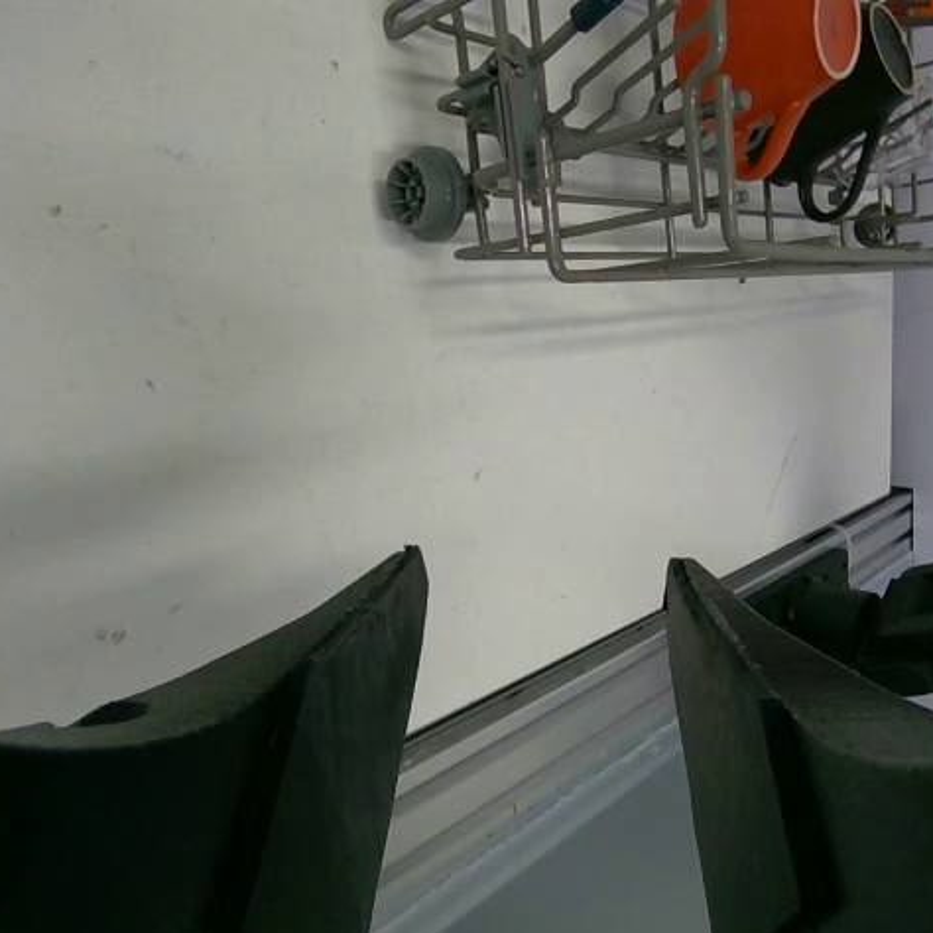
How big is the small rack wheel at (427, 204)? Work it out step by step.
Physical size ≈ 3.5 cm
Edge pixels: (427, 146), (427, 241)
Apparent size = 241 - 146 = 95 px
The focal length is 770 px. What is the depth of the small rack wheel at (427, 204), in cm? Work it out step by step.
Depth = focal length * physical size / apparent size = 770 * 3.5 / 95 = 28.4 cm
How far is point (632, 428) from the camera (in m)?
0.454
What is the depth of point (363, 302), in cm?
31.3
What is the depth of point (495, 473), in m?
0.375
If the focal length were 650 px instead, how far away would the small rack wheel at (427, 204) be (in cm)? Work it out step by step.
Depth = focal length * physical size / apparent size = 650 * 3.5 / 95 = 23.9 cm
